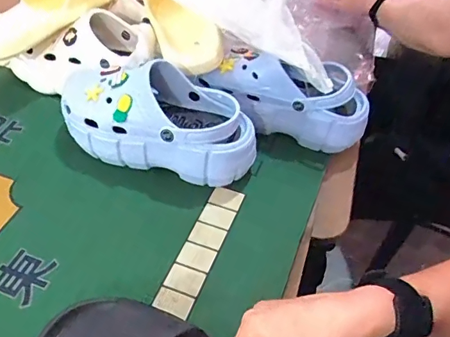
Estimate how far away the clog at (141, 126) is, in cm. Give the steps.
Opposite edges: (61, 93), (256, 141)
Real span: about 25.8 cm
Apparent span = sqrt((256 - 61)^2 + (141 - 93)^2) = 201 px
Focal length: about 440 px
Depth = focal length * real span / apparent span = 440 * 25.8 / 201 = 56.5 cm
